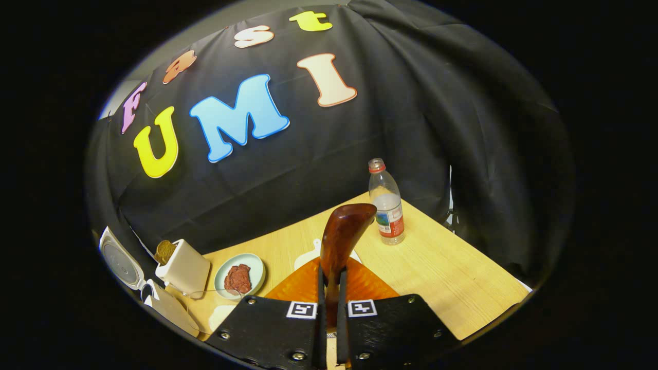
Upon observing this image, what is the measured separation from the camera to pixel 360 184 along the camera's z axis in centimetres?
74.3

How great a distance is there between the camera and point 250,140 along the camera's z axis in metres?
0.594

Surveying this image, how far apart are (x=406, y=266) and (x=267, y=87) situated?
2.727ft

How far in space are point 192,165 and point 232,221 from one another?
36.4 centimetres

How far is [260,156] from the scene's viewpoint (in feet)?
2.055

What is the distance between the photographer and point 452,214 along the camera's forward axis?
619 millimetres

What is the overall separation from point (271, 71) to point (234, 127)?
32.6 cm

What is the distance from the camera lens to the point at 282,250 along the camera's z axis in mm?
477

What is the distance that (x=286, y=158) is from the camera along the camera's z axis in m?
0.653

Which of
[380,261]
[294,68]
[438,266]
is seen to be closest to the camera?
[438,266]

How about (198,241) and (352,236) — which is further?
(198,241)

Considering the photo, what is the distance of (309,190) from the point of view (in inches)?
28.24

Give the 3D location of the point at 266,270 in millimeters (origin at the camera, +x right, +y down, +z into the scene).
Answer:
(-187, 277, 407)

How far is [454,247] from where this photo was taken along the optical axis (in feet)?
0.880

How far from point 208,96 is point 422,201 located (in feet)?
3.673

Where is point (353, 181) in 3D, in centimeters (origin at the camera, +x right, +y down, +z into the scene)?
(10.9, -3.6, 73.1)

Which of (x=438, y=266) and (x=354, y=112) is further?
(x=354, y=112)

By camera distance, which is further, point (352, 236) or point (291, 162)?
point (291, 162)

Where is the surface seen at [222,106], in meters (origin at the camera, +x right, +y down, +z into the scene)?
(-0.457, -0.398, 0.509)

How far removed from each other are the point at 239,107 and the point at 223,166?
0.971 feet

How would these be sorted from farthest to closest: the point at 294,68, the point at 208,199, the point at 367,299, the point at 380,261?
1. the point at 208,199
2. the point at 294,68
3. the point at 380,261
4. the point at 367,299

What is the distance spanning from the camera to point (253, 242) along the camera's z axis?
0.569m

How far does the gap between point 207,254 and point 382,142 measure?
101.3 centimetres
